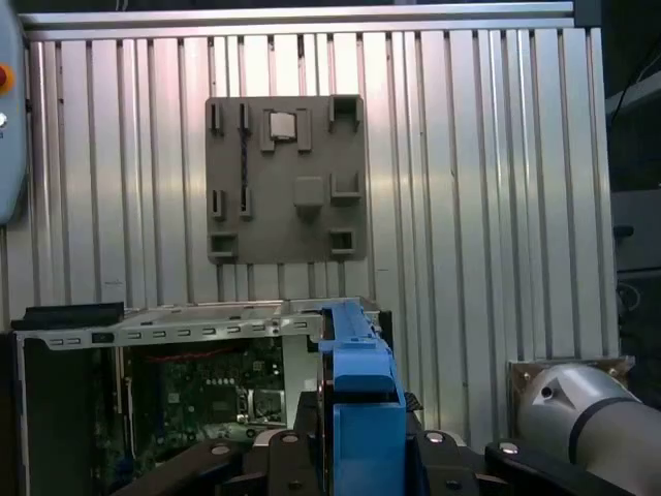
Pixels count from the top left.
[request] Quick one: depth of the disk located at (363, 408)?
[reply] Somewhere near 122 millimetres.
[request] Compared with the spot at pixel (191, 248), is the spot at pixel (660, 171) farther from the camera? Reply YES or NO.
[reply] YES
[request] Which of the spot at pixel (559, 97) and the spot at pixel (644, 61) is at the greater distance from the camera?
[reply] The spot at pixel (644, 61) is farther.
[request] Between the spot at pixel (420, 190) and the spot at pixel (627, 319), which is nearer the lens?
[reply] The spot at pixel (420, 190).
[request] please estimate depth for the spot at pixel (133, 55)
[reply] Approximately 539 millimetres.
